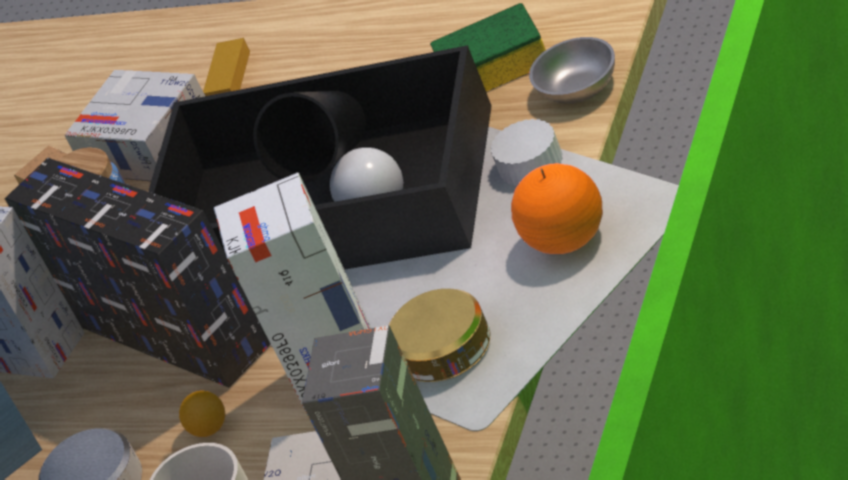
Is the separation between the spot at <290, 391> and the camera under 3 ft? Answer yes or no.
No.
Give me the depth of the cap at <525, 149>. In feet, please.
7.4
Quick one: the ball at <202, 413> or the box at <132, 118>, which is farther out from the camera?
box
The ball at <202, 413> to the cap at <525, 149>, how far in feet?
1.3
ok so the spot at <33, 370> and the spot at <643, 272>, which one is further away from the camera in this shot
spot at <643, 272>
Check whether the distance from the camera to the spot at <48, 226> is below 20 ft. Answer yes or no.
Yes.
Is the spot at <436, 226> less than 5 ft away from where the picture was taken? Answer yes or no.
No.
